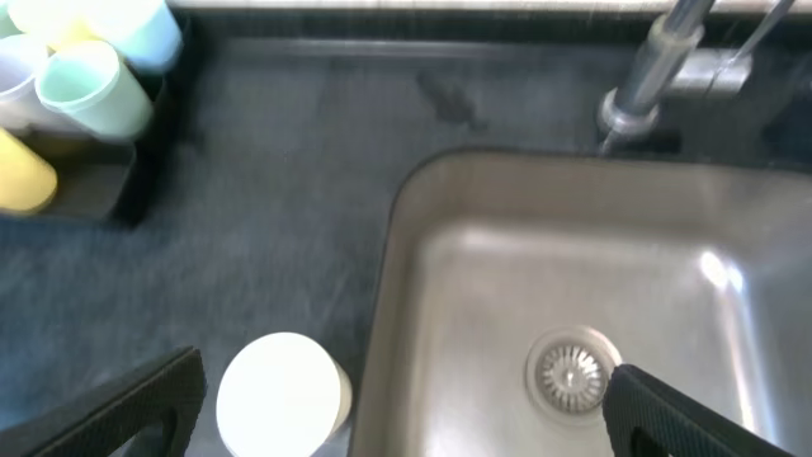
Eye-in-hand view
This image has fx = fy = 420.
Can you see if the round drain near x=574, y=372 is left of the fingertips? No.
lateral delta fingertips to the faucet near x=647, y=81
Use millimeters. 202 millimeters right.
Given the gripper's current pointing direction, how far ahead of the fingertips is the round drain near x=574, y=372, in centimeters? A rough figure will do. Around 27 centimeters.
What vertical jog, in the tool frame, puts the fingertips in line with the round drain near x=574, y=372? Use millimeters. 284 millimeters down.
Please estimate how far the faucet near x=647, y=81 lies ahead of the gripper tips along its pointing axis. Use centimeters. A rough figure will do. Around 31 centimeters.
